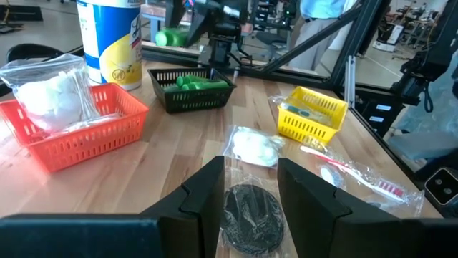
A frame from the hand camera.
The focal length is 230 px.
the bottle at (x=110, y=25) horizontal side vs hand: Left
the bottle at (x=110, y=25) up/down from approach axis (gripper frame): 9.2 cm up
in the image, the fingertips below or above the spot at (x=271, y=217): Above
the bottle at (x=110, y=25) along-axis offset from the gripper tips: 35.2 cm
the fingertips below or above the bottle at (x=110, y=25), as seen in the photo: Below
